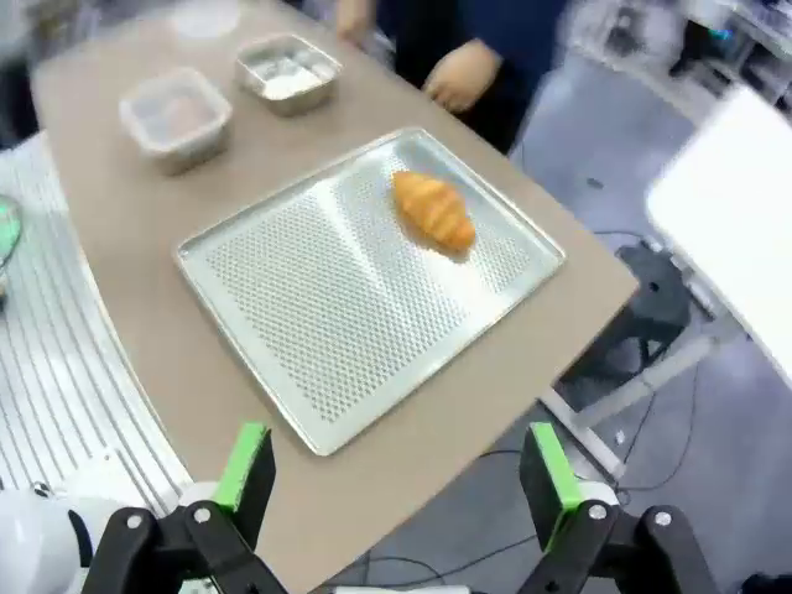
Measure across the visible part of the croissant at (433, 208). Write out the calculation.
Real size: about 6.7 cm
Edge pixels: (417, 227), (452, 187)
Size in pixels = sqrt((452 - 417)^2 + (227 - 187)^2) = 53 px
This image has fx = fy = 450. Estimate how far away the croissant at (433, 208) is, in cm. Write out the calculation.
Depth = focal length * real size / size in pixels = 450 * 6.7 / 53 = 56.9 cm
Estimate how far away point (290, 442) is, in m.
0.425
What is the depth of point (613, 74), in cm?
265.2
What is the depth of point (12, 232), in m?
0.643
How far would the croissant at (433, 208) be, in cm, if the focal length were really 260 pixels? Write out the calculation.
Depth = focal length * real size / size in pixels = 260 * 6.7 / 53 = 32.9 cm
